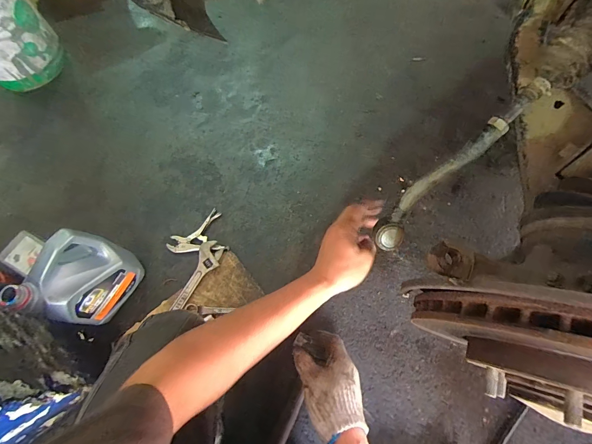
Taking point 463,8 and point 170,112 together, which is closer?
point 170,112

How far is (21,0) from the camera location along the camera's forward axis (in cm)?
103.6

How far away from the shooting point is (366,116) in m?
1.063

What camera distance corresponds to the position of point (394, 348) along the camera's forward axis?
808 mm

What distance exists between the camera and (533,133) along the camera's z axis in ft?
1.488

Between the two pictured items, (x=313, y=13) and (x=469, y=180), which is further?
(x=313, y=13)

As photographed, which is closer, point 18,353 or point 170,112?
point 18,353

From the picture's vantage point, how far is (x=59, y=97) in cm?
118.3

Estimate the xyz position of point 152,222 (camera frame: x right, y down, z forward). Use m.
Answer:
(-0.434, 0.001, 0.949)

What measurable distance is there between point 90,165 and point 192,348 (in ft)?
3.121

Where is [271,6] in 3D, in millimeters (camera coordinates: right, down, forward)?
(-94, -841, 1222)

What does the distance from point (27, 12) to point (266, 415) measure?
1.443m

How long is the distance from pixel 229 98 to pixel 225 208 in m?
0.432

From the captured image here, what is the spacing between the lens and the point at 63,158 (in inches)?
40.57

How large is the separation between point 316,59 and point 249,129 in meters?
0.361

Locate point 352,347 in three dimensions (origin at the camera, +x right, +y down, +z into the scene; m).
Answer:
(0.146, 0.326, 0.814)

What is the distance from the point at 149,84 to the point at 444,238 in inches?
45.22

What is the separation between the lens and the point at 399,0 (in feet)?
4.416

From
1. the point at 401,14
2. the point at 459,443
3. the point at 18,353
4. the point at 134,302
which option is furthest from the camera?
the point at 401,14

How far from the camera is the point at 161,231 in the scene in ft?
3.051

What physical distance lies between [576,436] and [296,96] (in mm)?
1209

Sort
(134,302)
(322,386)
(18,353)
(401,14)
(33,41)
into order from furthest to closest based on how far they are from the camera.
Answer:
(401,14) → (33,41) → (134,302) → (18,353) → (322,386)

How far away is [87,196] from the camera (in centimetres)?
108.8
